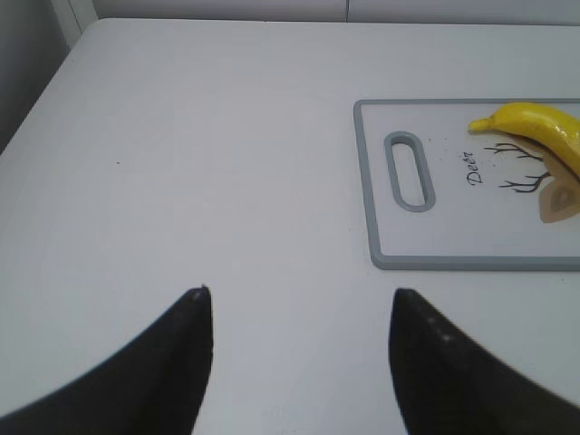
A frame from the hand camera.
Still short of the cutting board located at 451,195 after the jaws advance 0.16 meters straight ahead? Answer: Yes.
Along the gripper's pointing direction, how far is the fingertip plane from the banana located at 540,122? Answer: 0.359 meters along the approach axis.
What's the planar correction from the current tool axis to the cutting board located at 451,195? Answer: Move the gripper 0.151 meters right and 0.071 meters down.
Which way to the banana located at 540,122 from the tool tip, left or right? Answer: Hmm, right.
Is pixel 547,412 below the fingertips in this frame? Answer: Yes.
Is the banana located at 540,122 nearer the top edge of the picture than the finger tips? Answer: Yes.
